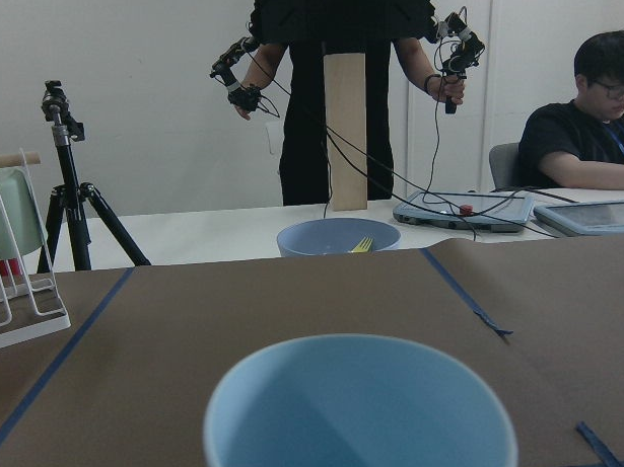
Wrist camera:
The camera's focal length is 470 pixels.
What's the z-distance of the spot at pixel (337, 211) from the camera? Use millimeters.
1245 mm

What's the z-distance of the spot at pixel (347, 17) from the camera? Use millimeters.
1108 mm

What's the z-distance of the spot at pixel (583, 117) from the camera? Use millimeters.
1492 mm

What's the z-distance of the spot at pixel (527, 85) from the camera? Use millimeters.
2486 mm

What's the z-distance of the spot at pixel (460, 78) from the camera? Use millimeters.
1296 mm

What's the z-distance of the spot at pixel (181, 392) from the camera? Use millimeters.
373 mm

